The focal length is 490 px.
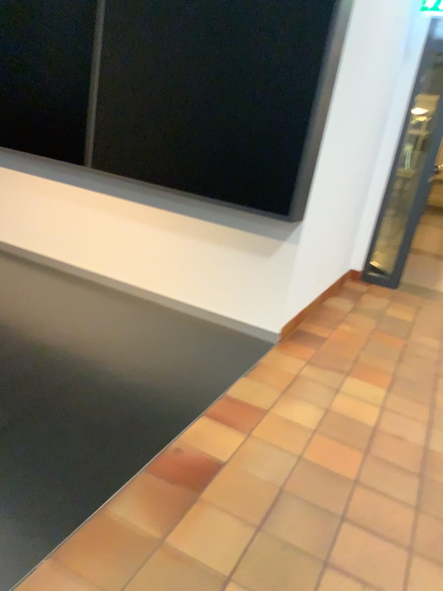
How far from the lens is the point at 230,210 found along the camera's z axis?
2.99 meters

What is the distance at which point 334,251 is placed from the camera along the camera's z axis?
445 cm

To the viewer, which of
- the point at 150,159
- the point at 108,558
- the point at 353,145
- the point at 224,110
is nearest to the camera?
the point at 108,558

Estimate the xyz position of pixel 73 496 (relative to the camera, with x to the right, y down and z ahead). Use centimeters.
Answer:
(-53, 74, 175)

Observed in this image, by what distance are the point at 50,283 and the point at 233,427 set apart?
83.5 inches

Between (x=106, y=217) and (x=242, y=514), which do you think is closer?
(x=242, y=514)

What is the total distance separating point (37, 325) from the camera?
308 cm

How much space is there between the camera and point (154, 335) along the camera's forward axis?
325 cm

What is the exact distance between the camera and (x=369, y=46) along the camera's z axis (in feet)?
11.7

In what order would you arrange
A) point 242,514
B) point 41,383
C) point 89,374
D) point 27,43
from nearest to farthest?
point 242,514, point 41,383, point 89,374, point 27,43

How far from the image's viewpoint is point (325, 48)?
275cm

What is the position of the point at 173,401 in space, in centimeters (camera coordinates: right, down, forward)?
(-24, 57, 249)

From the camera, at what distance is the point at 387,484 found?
2141 millimetres

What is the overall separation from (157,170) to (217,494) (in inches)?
80.0

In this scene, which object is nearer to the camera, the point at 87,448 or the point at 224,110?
the point at 87,448

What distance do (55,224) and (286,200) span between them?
2.04 metres

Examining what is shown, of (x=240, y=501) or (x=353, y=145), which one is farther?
(x=353, y=145)

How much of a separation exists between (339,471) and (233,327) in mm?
1434

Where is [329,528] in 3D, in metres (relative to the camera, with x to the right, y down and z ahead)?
(0.41, 0.89, 1.82)

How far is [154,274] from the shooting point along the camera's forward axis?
359 centimetres

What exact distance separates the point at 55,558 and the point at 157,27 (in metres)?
2.81

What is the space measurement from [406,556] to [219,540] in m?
0.68

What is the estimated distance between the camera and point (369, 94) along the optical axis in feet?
13.1
